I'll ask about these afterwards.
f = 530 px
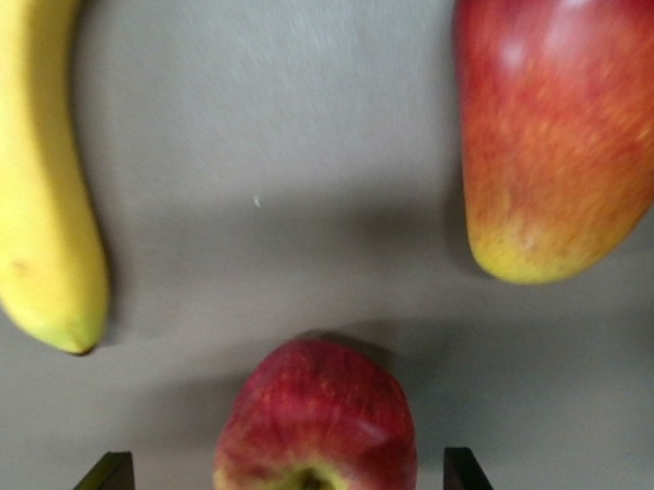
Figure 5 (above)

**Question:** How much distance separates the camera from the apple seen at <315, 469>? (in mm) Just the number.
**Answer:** 162

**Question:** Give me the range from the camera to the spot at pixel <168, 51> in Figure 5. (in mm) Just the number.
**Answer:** 189

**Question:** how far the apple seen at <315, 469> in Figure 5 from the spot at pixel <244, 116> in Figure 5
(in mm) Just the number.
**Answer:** 124

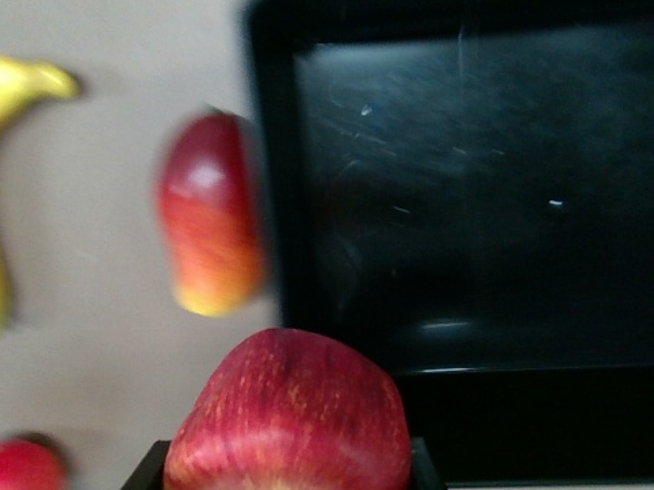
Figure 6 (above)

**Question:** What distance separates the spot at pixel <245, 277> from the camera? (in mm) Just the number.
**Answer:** 300

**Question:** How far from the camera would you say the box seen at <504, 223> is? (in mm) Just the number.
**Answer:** 316

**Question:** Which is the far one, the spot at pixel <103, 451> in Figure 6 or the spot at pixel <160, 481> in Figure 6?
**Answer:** spot at pixel <103, 451> in Figure 6

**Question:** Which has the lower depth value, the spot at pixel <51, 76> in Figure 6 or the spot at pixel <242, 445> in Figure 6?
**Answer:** spot at pixel <242, 445> in Figure 6

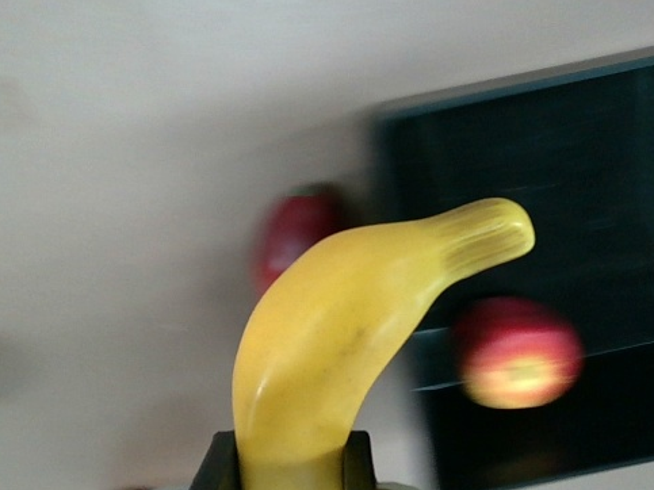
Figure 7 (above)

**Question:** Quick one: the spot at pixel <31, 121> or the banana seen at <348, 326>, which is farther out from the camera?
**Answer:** spot at pixel <31, 121>

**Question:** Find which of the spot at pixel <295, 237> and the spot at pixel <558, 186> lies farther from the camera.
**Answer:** spot at pixel <558, 186>

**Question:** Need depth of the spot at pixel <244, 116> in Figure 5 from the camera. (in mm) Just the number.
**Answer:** 193

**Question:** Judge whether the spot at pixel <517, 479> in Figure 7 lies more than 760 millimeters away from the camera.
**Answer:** No.

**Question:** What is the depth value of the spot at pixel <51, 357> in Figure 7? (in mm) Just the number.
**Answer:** 375

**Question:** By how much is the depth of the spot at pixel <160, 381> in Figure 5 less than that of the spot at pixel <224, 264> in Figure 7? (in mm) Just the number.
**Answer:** 135

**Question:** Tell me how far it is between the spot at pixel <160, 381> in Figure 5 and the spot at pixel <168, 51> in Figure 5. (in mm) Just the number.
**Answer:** 133

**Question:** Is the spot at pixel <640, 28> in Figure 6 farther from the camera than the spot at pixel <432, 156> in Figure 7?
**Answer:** No.

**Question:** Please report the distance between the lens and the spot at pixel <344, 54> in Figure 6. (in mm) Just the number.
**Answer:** 298

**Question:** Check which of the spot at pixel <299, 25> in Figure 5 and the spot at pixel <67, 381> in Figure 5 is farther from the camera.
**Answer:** spot at pixel <67, 381> in Figure 5

